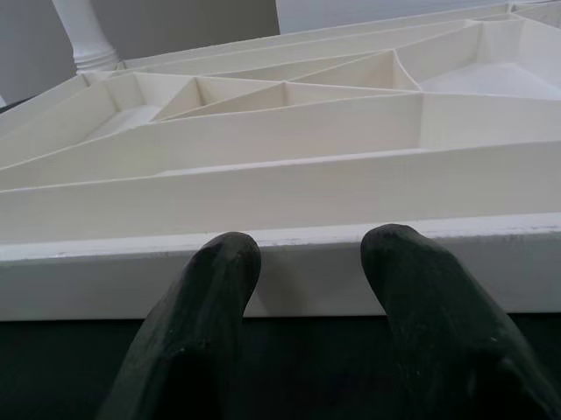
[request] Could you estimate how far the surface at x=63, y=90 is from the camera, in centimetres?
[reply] approximately 28.5 centimetres
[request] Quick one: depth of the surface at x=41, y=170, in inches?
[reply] approximately 6.5 inches
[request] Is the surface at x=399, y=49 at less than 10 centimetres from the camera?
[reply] no
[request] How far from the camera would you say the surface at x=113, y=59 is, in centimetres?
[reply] approximately 35.1 centimetres
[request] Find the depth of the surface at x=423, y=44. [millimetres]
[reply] approximately 237 millimetres
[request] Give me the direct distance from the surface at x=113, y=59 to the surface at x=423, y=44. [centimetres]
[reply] approximately 28.8 centimetres
